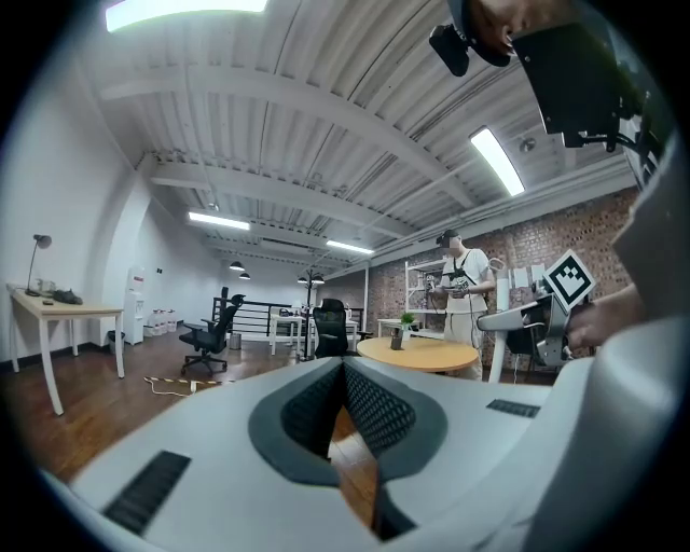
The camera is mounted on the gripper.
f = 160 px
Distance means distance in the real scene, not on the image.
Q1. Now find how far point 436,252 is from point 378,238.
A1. 2.05m

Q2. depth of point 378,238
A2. 5.51m

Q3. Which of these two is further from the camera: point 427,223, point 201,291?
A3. point 201,291

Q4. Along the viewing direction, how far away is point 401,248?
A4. 5.24m

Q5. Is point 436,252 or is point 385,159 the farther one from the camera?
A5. point 436,252

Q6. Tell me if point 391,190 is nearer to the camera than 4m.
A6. yes

